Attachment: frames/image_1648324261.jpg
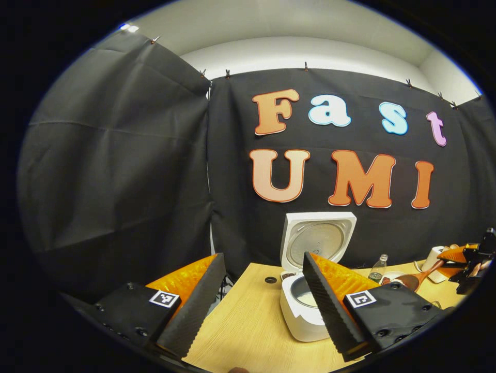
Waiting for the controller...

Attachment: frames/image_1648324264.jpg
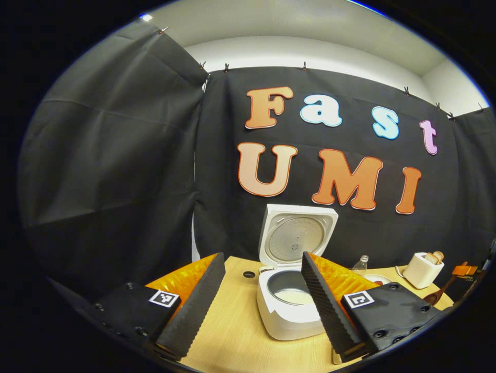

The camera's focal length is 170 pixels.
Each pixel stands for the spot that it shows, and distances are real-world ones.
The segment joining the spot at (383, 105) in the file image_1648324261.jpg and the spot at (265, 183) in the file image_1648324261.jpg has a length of 910 millimetres.
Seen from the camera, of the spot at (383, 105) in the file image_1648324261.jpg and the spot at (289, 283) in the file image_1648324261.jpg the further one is the spot at (383, 105) in the file image_1648324261.jpg.
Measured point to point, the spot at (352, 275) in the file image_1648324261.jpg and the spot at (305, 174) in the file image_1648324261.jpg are 770 millimetres apart.
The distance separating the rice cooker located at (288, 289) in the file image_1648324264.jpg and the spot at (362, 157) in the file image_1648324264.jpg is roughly 792 millimetres.
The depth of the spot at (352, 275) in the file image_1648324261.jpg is 82 millimetres.
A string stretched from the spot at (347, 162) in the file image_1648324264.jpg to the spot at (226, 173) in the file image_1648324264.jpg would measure 687 millimetres.
